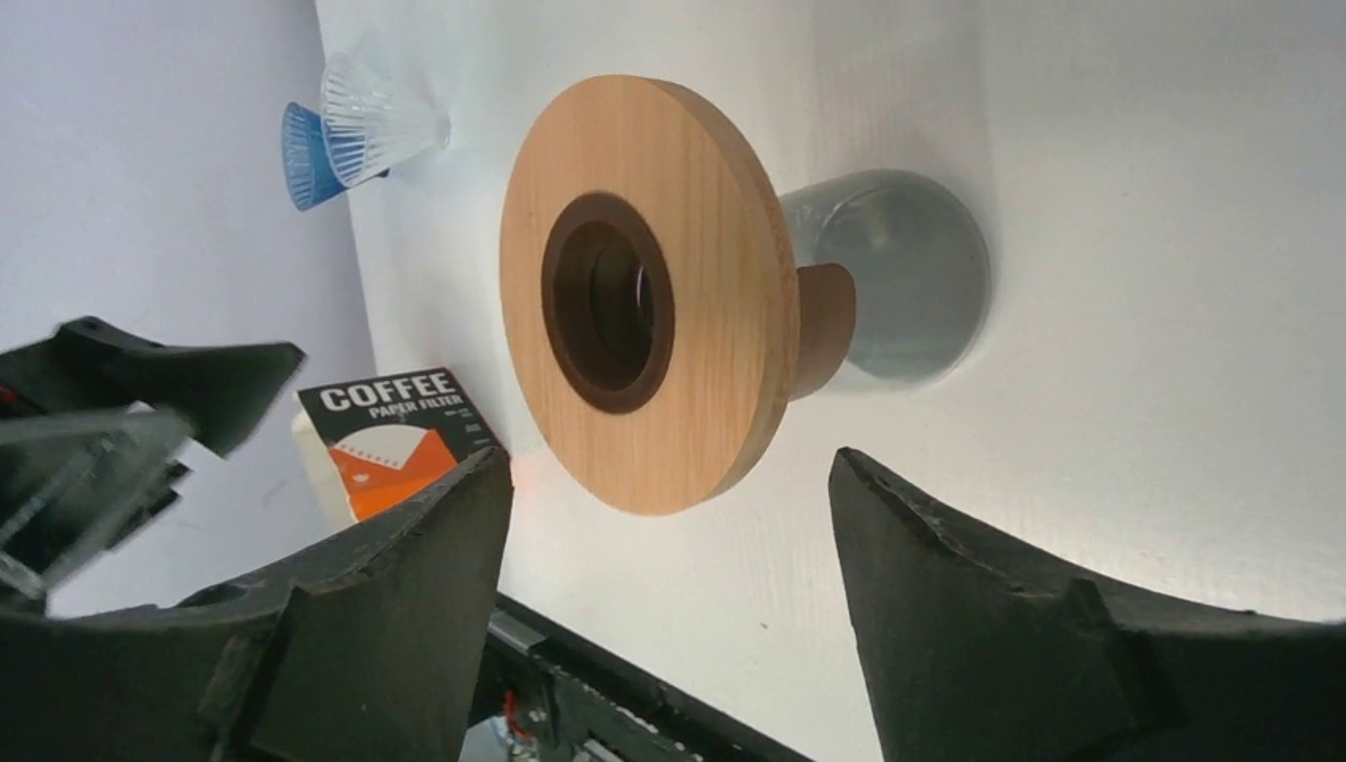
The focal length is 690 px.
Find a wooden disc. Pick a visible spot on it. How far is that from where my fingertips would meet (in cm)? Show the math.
Where the fingertips would meet: pixel (671, 459), depth ≈ 14.9 cm
Wooden disc: pixel (656, 389), depth ≈ 17.6 cm
Forward = object depth − fingertip depth = 17.6 − 14.9 = 2.7 cm
Right of the fingertips ≈ -0.4 cm
Down from the fingertips ≈ -1.5 cm
Straight-line distance = √(forward² + right² + down²) = √(2.7² + (-0.4)² + (-1.5)²) = 3.1 cm
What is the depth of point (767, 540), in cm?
35.8
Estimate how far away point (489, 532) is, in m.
0.13
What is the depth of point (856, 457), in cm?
13.5
